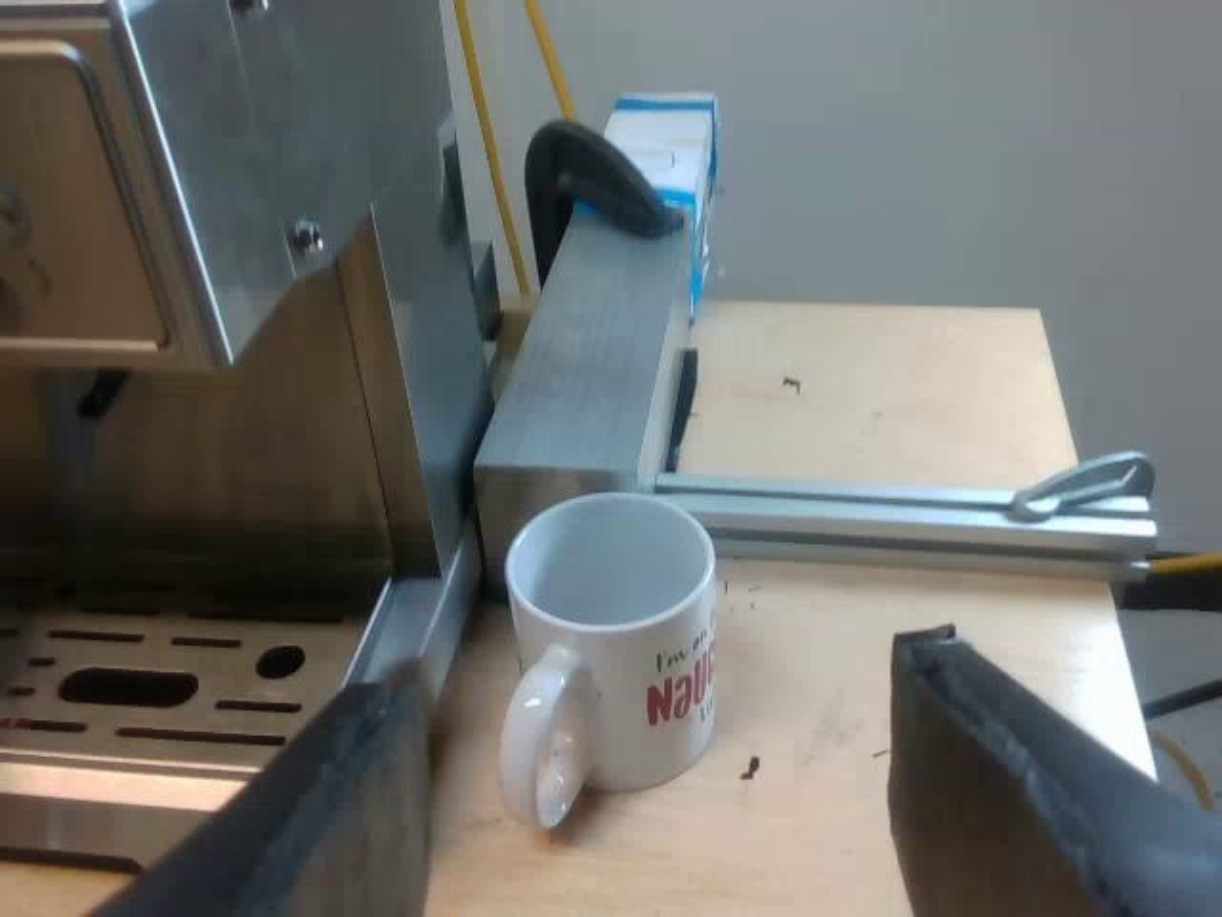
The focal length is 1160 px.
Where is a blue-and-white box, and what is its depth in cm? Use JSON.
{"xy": [671, 142], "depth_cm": 80.2}
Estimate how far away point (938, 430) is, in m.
0.662
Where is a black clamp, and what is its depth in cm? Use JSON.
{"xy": [592, 184], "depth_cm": 71.6}
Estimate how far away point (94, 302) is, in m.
0.310
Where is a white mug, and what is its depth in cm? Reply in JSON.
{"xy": [619, 661], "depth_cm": 42.7}
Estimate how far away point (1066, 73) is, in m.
1.201
